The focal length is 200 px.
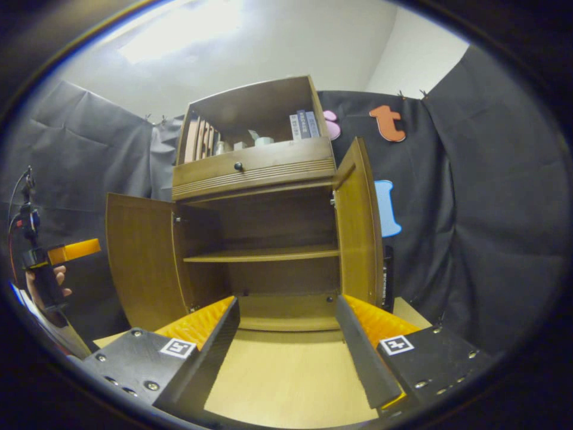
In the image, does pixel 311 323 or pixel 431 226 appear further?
pixel 431 226

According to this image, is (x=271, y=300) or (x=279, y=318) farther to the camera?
(x=271, y=300)

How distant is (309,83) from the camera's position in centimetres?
68.0

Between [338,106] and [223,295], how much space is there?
1.39m

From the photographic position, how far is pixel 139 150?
2.857 feet

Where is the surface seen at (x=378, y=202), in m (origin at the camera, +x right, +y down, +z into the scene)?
(0.441, -0.068, 0.839)

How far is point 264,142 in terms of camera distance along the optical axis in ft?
2.35

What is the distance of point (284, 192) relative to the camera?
2.048 feet

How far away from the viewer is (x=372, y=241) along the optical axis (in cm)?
24.2

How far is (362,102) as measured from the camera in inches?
36.83

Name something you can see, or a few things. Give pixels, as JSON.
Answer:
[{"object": "pale floor", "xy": [285, 376]}]

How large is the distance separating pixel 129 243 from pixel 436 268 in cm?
128.8

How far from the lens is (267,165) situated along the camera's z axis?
563 millimetres

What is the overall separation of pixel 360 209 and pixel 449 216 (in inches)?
32.45

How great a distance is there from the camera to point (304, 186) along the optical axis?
1.794ft

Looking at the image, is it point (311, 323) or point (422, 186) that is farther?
point (422, 186)

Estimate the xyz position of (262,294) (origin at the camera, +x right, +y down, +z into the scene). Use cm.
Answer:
(-12.7, 47.0, 92.1)

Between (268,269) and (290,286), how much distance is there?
148 mm
